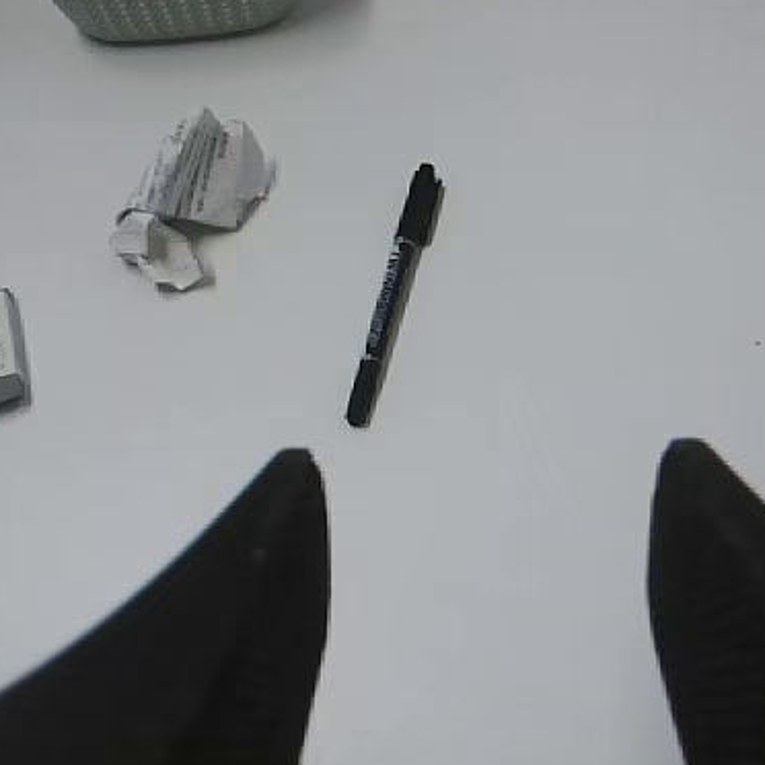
The pen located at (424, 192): still ahead of the fingertips after they advance 7 inches in the direction they face?

Yes

What's the lateral misalignment of the pen relative to the jaws (inches)? Roughly is fine. Leave out the unit. Positive means right.

-1

